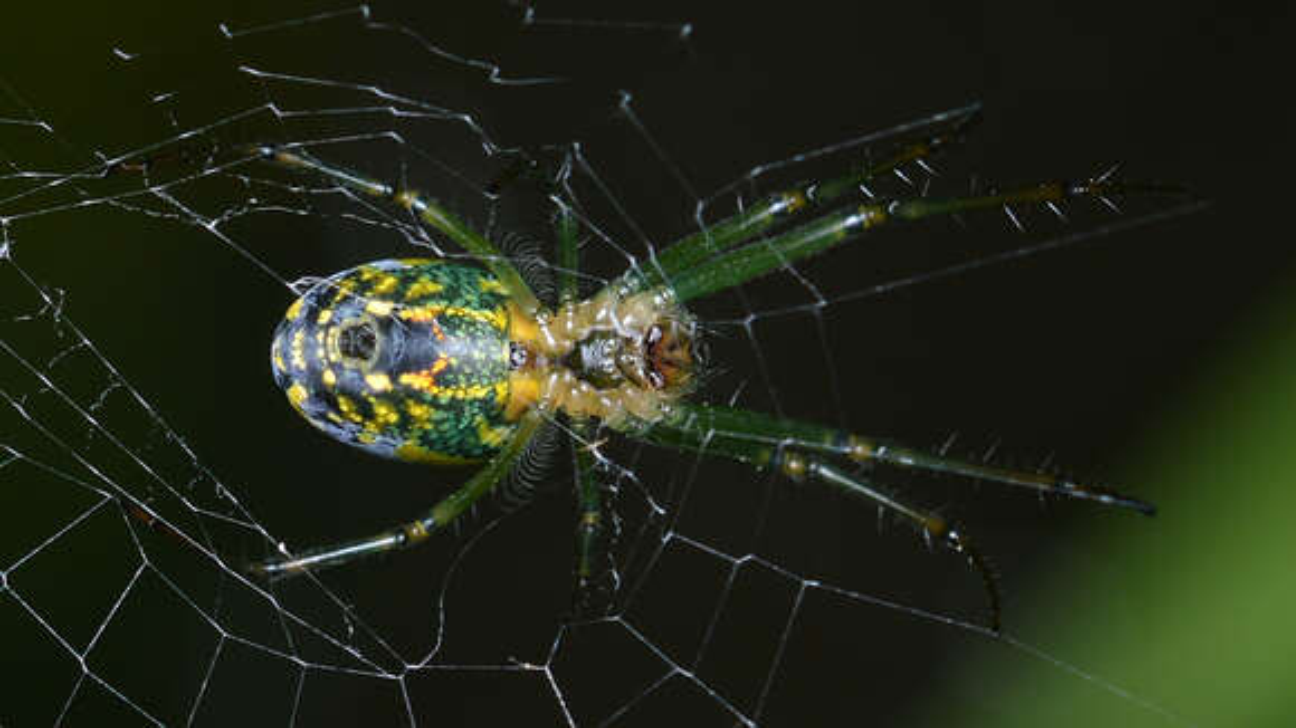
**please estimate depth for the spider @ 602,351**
The camera is 24 mm from the spider @ 602,351.

